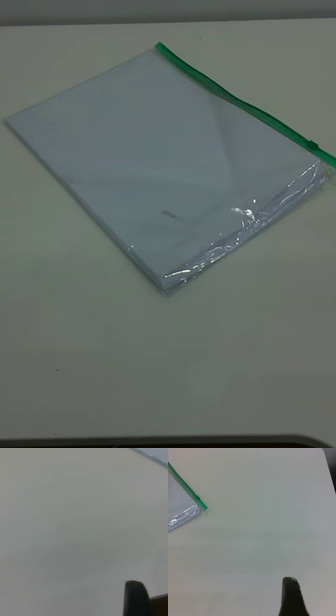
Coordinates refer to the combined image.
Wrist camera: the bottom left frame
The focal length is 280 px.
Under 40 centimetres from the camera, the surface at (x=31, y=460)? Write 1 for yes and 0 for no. 0
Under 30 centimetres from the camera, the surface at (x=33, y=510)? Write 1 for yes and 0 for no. 0
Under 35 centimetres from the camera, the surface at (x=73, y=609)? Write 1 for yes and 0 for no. 0
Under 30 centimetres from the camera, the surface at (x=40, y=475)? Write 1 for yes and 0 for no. 0
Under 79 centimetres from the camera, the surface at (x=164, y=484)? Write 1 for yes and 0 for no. 1
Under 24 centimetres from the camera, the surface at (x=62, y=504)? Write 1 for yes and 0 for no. 0
